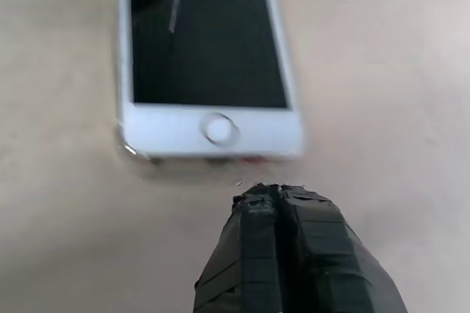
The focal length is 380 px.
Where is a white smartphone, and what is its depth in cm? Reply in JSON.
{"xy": [216, 108], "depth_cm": 12.1}
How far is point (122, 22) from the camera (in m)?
0.12
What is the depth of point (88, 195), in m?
0.10
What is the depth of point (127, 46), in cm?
12.0
